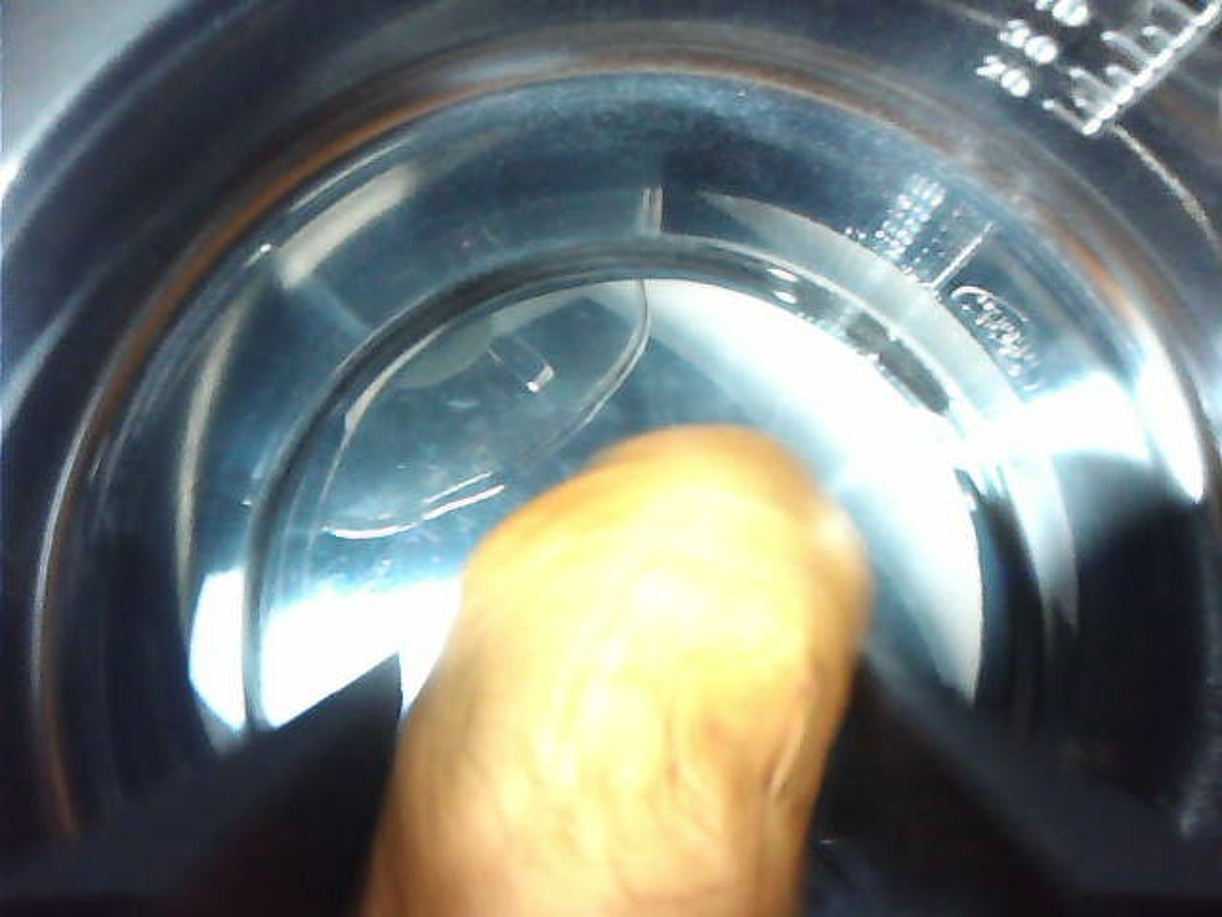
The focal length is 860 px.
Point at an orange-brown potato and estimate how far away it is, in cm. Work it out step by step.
Pixel: (625, 717)
Endpoints: (447, 646), (831, 739)
Size in the image = sqrt((831 - 447)^2 + (739 - 646)^2) = 395 px
Actual size: about 4.0 cm
Distance = focal length * actual size / size in the image = 860 * 4.0 / 395 = 8.7 cm
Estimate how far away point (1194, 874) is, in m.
0.07
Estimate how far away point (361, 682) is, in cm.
10.9
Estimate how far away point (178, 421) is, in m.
0.14
